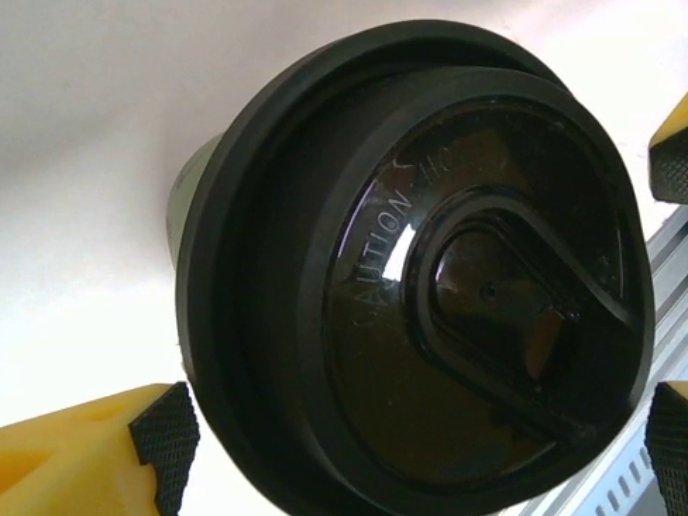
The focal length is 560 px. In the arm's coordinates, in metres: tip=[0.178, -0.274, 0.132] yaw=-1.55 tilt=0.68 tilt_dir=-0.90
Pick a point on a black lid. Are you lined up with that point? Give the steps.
Black lid: at (423, 305)
Where the gripper would land, going straight down: (418, 409)
Offset right in the picture ≈ -0.003 m
Offset up in the picture ≈ 0.019 m
Picture right, in the arm's axes = (cos(yaw), sin(yaw)) = (cos(-1.55), sin(-1.55)) = (0.021, -1.000)
Picture up, in the arm's axes = (-sin(yaw), cos(yaw)) = (1.000, 0.021)
Move = offset right × picture right + offset up × picture up = -0.003 × (0.021, -1.000) + 0.019 × (1.000, 0.021) = (0.019, 0.003) m
Target = tip + move = (0.178, -0.274) + (0.019, 0.003) = (0.197, -0.271) m
Distance to move = √(0.019² + 0.003²) = 0.019 m
Lined up (within 0.02 m)? 0.019 < 0.02, so yes
